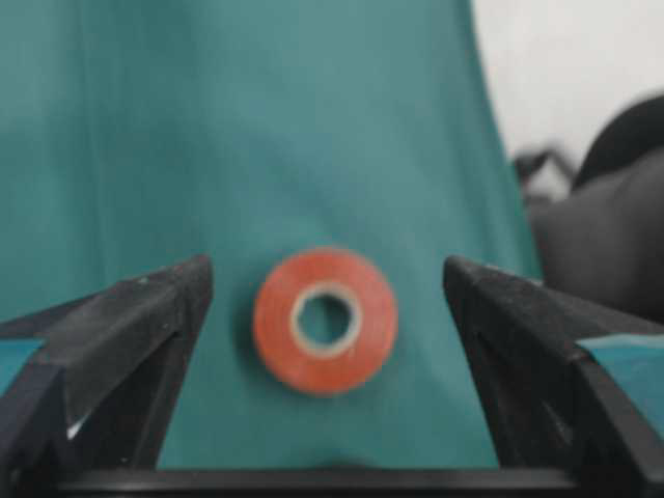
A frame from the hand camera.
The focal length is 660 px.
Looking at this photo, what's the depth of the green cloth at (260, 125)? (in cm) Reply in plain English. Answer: In camera coordinates, the green cloth at (260, 125) has a depth of 37 centimeters.
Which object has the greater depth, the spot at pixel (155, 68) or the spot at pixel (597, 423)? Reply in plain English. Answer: Comparing the spot at pixel (155, 68) with the spot at pixel (597, 423), the object at greater depth is the spot at pixel (155, 68).
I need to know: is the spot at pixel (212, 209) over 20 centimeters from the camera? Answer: Yes
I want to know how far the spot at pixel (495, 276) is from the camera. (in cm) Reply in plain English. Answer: The estimated depth of the spot at pixel (495, 276) from the camera is 14 centimeters.
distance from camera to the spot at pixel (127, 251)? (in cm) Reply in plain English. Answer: The distance between the lens and the spot at pixel (127, 251) is 35 centimeters.
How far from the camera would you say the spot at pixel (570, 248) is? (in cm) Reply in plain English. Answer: The spot at pixel (570, 248) is at a depth of 63 centimeters.
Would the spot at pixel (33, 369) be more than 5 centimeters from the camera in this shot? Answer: Yes
